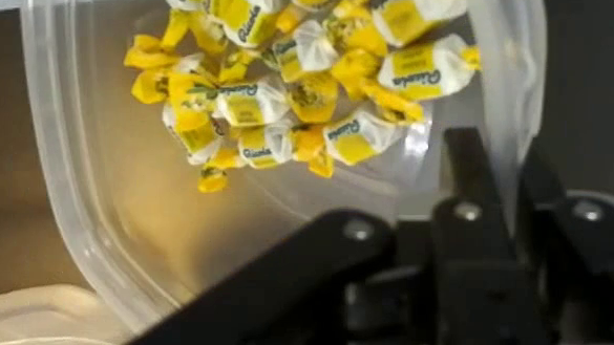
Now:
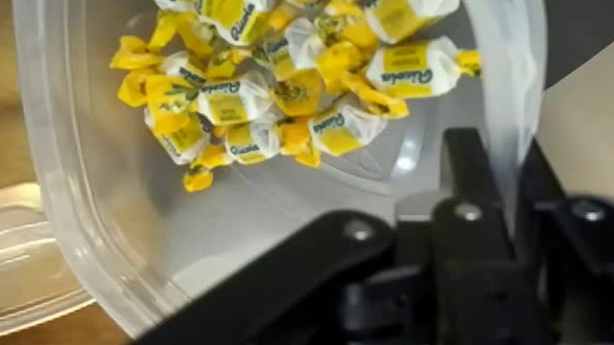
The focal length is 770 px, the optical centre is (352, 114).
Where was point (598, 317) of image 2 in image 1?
on the gripper
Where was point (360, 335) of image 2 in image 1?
on the gripper
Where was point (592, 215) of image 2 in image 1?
on the gripper
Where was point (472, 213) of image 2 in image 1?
on the gripper
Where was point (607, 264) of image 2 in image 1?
on the gripper
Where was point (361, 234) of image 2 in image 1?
on the gripper
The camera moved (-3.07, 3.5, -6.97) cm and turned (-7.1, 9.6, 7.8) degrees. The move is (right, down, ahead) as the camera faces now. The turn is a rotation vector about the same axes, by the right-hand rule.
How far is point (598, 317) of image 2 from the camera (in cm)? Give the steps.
Same point in image 1: it moves with the camera, so can't triangulate
Depth by eye ≈ 11.0 cm
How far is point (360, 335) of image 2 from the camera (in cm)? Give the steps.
Same point in image 1: it moves with the camera, so can't triangulate
Depth by eye ≈ 12.3 cm
